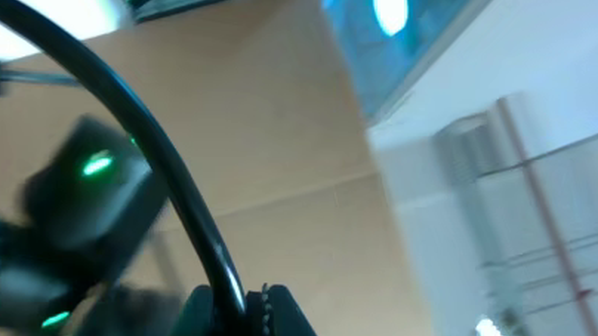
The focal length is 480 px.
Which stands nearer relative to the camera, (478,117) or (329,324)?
(329,324)

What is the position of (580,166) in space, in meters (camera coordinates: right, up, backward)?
(1.510, 0.014, -2.783)

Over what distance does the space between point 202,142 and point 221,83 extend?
0.120 metres

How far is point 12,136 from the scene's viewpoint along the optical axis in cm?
88.3

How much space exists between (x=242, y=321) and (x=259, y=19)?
89.9 centimetres

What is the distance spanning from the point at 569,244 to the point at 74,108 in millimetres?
2911

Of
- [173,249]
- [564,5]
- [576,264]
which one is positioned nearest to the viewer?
[173,249]

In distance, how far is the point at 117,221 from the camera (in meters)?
0.238

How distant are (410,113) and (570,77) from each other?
728 millimetres

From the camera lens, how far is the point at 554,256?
3.007 metres

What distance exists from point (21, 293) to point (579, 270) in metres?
3.283

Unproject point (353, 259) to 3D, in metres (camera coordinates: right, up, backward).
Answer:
(0.093, -0.162, -0.884)

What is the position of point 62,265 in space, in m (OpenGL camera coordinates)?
(-0.126, -0.052, -0.245)

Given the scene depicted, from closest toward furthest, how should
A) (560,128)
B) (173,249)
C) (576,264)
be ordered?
(173,249) → (560,128) → (576,264)

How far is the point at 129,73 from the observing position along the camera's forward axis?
0.905 metres

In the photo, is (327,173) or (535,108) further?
(535,108)

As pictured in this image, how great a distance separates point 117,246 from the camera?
0.242 metres

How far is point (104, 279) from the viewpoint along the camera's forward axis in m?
0.247

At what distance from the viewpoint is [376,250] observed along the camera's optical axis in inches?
34.94

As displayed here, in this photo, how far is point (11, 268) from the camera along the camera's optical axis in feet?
0.742

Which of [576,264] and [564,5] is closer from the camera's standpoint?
[564,5]

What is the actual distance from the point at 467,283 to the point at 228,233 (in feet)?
8.994

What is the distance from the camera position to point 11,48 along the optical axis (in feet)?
2.844
